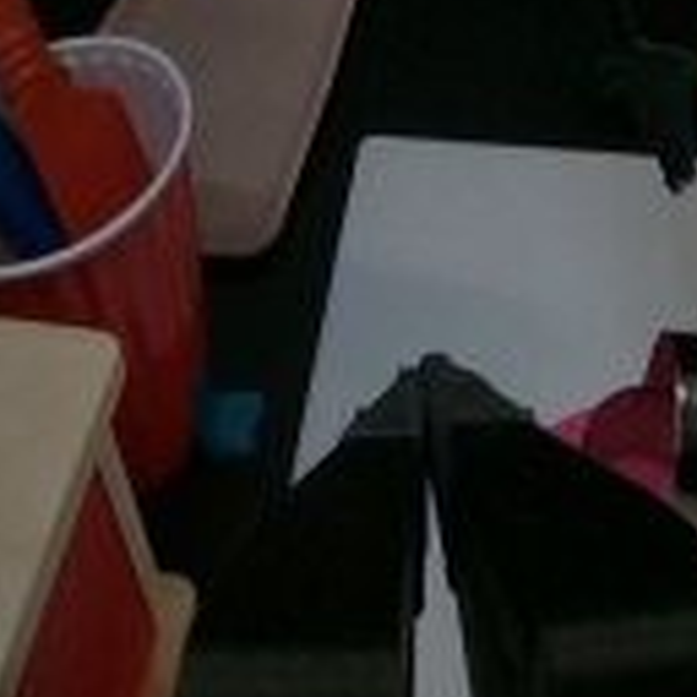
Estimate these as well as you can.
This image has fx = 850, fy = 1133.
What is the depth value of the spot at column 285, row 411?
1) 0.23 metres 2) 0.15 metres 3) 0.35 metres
3)

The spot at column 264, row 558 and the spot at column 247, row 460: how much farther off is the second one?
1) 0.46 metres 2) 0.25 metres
2)

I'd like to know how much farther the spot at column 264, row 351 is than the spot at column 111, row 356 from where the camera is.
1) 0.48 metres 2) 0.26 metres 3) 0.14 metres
3)

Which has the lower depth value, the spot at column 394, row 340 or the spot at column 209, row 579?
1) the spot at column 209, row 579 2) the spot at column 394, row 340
1)

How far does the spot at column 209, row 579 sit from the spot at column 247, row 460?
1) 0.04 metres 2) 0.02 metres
1)

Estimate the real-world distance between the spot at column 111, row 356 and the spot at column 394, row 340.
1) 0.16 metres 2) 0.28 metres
1)

